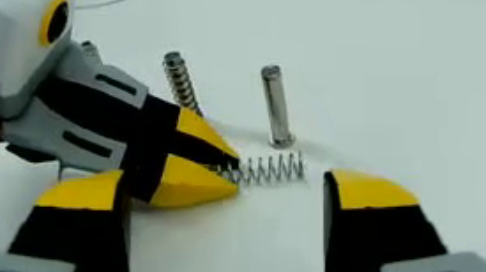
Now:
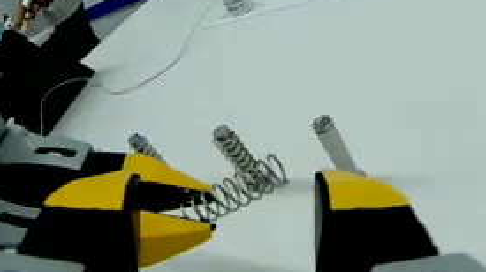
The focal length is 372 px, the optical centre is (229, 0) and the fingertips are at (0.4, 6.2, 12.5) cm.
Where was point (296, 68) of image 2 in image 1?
[255, 26]
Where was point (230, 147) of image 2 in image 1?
[177, 73]
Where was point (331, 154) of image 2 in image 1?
[272, 102]
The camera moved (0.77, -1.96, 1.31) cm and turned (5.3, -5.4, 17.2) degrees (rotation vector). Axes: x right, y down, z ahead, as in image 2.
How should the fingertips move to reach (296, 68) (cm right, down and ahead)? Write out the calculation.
In image 1: (255, 26)
Lens distortion: too large to triangulate
Estimated depth ≈ 36.5 cm
Right of the camera ≈ 6.7 cm
Down from the camera ≈ 6.8 cm
Offset = (right, down, depth) - fingertips = (6.7, 6.8, 36.5) - (0.4, 6.2, 12.5) = (6.3, 0.6, 24.0) cm
Between the fingers? no
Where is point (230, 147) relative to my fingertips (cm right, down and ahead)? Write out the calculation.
In image 1: (177, 73)
Lens distortion: too large to triangulate
Estimated depth ≈ 23.0 cm
Right of the camera ≈ 0.1 cm
Down from the camera ≈ 9.6 cm
Offset = (right, down, depth) - fingertips = (0.1, 9.6, 23.0) - (0.4, 6.2, 12.5) = (-0.3, 3.4, 10.5) cm
Between the fingers? no
